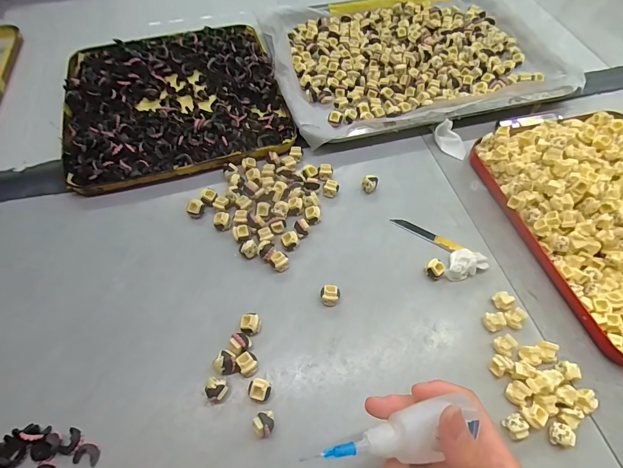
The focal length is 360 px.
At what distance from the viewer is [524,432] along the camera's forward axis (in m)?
0.252

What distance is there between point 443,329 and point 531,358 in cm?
6.6

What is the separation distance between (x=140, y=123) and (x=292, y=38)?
0.234 m

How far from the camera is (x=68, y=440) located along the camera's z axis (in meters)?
0.248

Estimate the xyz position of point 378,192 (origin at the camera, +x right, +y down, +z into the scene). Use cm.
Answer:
(7.0, -4.3, 37.3)

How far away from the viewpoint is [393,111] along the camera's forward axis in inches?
16.52

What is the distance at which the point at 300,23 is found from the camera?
513mm

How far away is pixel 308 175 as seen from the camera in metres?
0.370

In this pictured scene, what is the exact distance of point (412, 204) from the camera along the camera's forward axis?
0.368m

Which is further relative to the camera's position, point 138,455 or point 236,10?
point 236,10

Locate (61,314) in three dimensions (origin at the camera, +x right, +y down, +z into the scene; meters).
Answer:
(-0.211, 0.068, 0.304)

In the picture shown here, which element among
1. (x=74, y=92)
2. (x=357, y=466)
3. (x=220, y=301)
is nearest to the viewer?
(x=357, y=466)

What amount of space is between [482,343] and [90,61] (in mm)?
530

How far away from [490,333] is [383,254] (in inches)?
4.31

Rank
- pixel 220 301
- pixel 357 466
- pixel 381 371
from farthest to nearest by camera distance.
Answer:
pixel 220 301, pixel 381 371, pixel 357 466

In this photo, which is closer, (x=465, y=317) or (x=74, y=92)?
(x=465, y=317)

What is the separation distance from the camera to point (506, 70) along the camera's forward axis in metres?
0.461

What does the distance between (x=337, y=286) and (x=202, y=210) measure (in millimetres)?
150

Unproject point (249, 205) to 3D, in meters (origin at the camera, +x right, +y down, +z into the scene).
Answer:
(-0.060, -0.027, 0.351)

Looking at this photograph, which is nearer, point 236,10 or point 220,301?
point 220,301

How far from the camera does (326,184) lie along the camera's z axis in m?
0.364

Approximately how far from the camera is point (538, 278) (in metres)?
0.325

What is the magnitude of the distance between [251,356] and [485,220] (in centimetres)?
25.6
